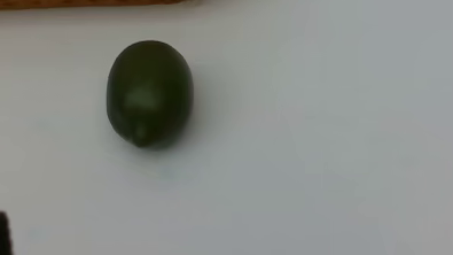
Measured from the fingertips, the green fruit at (149, 92) is 301 mm away.
